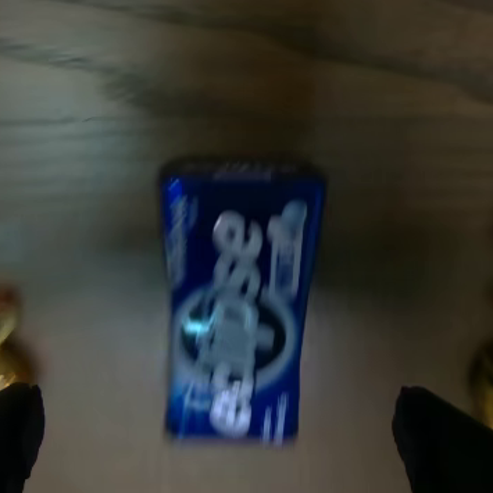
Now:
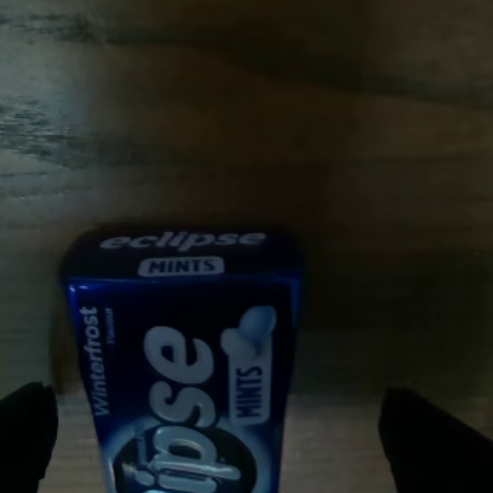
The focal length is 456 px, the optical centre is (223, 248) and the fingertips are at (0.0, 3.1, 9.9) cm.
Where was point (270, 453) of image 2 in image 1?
[296, 322]
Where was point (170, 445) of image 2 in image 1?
[226, 307]
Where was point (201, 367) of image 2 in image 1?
[253, 245]
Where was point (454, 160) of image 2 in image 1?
[431, 120]
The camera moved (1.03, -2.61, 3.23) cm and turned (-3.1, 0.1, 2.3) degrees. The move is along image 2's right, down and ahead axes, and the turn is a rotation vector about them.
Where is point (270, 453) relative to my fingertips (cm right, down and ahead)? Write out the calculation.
In image 1: (296, 322)
Lens distortion: small
With the camera's turn undone = (296, 322) rotated by (3.1, -0.1, -2.3) degrees = (297, 294)
Disparity in y = 294 − 453 = -159 px
Pixels from centre = 294 − 248 = 46 px
Depth = (focal length × move down − pixels from centre × move ahead) / disparity = (456 × (-2.61) − 46 × 3.23) / (-159) = (-1190.16 − 148.58) / (-159) = -1338.74 / (-159) = 8.4 cm
Right of the camera = (x − centre x) × depth / focal length = (270 − 223) × 8.4 / 456 = 0.9 cm
Down from the camera = (y − centre y) × depth / focal length = (453 − 248) × 8.4 / 456 = 3.8 cm
From the fingertips = (right, down, depth) − fingertips = (0.9, 3.8, 8.4) − (0.0, 3.1, 9.9) = (0.9, 0.7, -1.5) cm
Would closing now pinch that exact spot? yes
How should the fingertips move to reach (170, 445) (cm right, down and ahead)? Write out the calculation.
In image 1: (226, 307)
Lens distortion: small
With the camera's turn undone = (226, 307) rotated by (3.1, -0.1, -2.3) degrees = (227, 282)
Disparity in y = 282 − 445 = -163 px
Pixels from centre = 282 − 248 = 34 px
Depth = (focal length × move down − pixels from centre × move ahead) / disparity = (456 × (-2.61) − 34 × 3.23) / (-163) = (-1190.16 − 109.82) / (-163) = -1299.98 / (-163) = 8.0 cm
Right of the camera = (x − centre x) × depth / focal length = (170 − 223) × 8.0 / 456 = -0.9 cm
Down from the camera = (y − centre y) × depth / focal length = (445 − 248) × 8.0 / 456 = 3.5 cm
From the fingertips = (right, down, depth) − fingertips = (-0.9, 3.5, 8.0) − (0.0, 3.1, 9.9) = (-0.9, 0.4, -1.9) cm
Would closing now pinch that exact spot? yes
